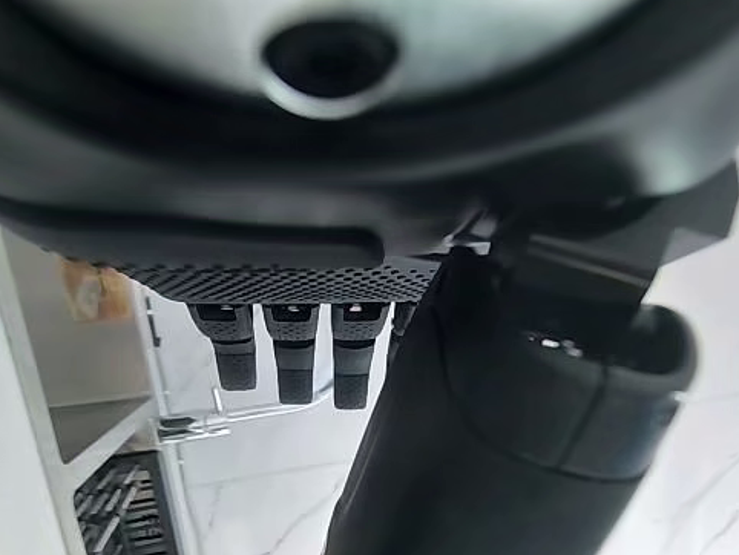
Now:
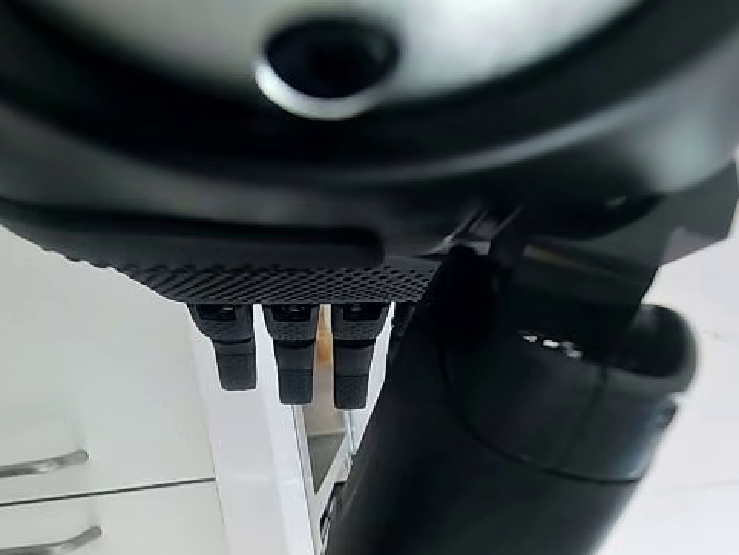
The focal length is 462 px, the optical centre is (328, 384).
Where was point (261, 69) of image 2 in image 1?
moved
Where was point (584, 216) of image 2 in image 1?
on the gripper
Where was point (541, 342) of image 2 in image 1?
on the gripper
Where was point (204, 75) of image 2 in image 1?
on the gripper
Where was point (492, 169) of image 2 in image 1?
on the gripper
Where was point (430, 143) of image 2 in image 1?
on the gripper
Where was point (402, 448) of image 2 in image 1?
on the gripper
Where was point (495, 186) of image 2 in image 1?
on the gripper
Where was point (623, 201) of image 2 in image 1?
on the gripper
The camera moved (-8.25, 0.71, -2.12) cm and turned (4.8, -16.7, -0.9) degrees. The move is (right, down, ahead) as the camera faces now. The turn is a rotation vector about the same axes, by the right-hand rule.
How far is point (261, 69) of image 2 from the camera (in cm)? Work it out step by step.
In image 1: it moved, so can't triangulate
Depth by eye ≈ 5.0 cm
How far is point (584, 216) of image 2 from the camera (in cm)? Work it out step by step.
In image 1: it moves with the camera, so can't triangulate
Depth by eye ≈ 5.8 cm
